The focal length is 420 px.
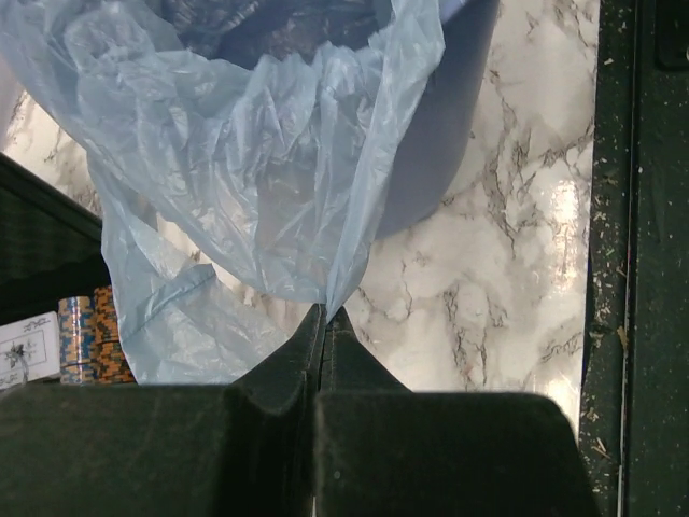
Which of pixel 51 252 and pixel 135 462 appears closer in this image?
pixel 135 462

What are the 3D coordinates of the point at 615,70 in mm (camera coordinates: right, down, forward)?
(255, -184, 397)

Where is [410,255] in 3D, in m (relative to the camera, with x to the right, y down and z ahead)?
(0.060, -0.007, 0.397)

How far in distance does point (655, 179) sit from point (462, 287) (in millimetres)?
191

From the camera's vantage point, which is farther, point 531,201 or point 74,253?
point 74,253

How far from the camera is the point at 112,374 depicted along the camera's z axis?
0.392 meters

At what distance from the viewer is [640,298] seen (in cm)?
34.8

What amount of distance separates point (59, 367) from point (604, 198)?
0.552 meters

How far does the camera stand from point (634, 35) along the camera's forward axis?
0.399 m

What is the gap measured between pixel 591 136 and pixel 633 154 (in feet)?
0.127

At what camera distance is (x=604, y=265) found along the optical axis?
361mm

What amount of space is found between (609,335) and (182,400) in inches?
15.80

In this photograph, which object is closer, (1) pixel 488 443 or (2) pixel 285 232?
(1) pixel 488 443

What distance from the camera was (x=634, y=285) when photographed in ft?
1.155

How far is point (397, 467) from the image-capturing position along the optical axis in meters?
0.030

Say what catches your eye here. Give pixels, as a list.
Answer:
- film [269,162]

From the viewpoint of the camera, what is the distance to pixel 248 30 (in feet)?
1.026

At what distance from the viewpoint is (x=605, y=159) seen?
0.377 m
